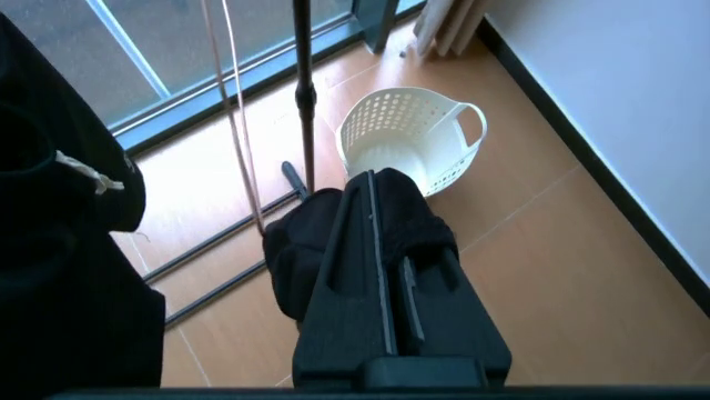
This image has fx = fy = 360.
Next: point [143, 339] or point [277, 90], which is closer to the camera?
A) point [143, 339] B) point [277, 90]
A) point [143, 339]
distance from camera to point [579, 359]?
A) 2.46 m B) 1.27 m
B) 1.27 m
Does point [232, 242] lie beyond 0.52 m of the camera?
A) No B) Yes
B) Yes
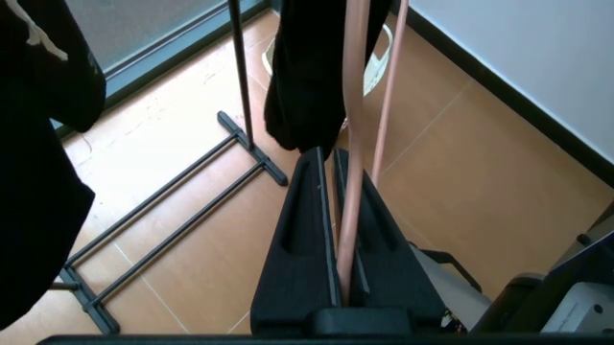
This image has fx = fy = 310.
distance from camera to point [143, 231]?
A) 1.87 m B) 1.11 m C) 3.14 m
B) 1.11 m
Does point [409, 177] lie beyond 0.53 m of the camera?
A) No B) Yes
B) Yes
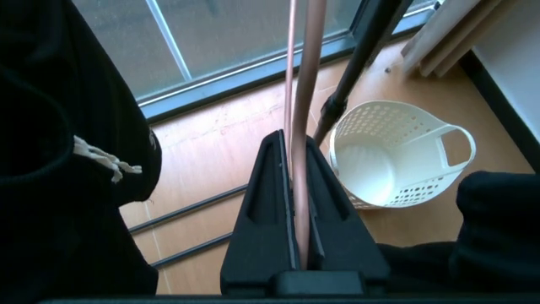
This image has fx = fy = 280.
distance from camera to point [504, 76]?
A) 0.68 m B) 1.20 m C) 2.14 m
B) 1.20 m
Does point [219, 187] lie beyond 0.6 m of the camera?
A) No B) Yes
B) Yes
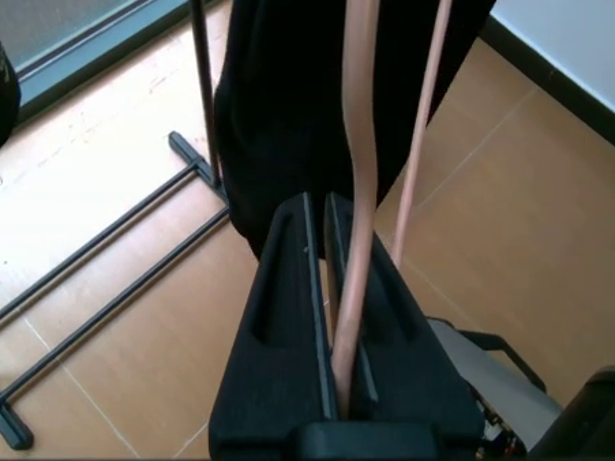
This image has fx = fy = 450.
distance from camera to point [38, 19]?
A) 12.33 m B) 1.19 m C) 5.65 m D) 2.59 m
B) 1.19 m
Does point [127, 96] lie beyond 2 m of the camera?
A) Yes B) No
B) No
